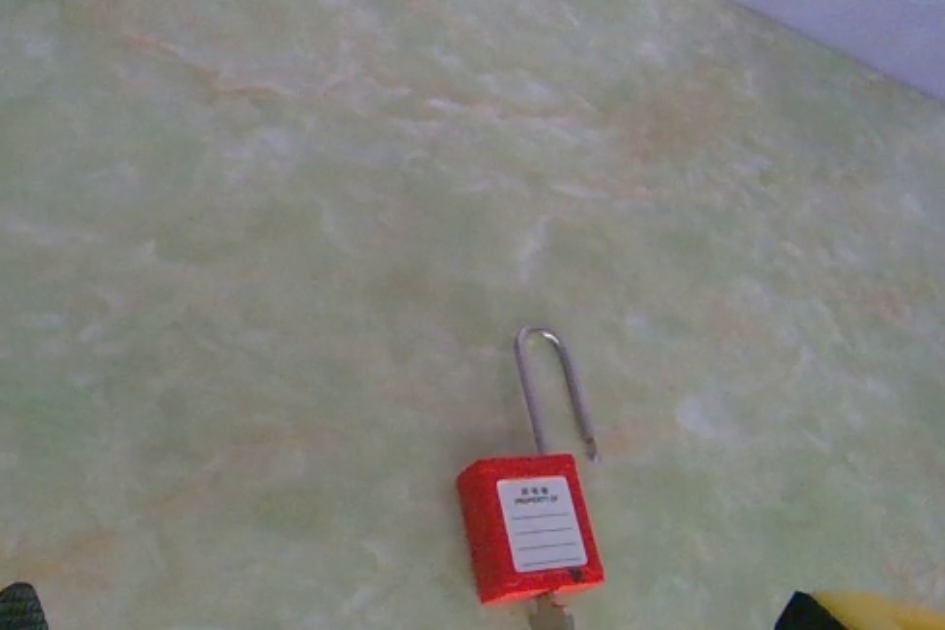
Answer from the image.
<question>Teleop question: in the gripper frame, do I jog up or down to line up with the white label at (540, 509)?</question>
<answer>In the gripper's own frame, pointing straight at the white label at (540, 509) requires the gripper to move down.</answer>
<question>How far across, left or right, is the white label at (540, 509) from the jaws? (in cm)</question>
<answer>I need to move sideways to line up with the white label at (540, 509), and the move is 4.2 cm right.</answer>
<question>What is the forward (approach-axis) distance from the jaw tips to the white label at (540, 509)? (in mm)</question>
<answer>The white label at (540, 509) lies ahead of the gripper tips, along the gripper axis, by 127 mm.</answer>
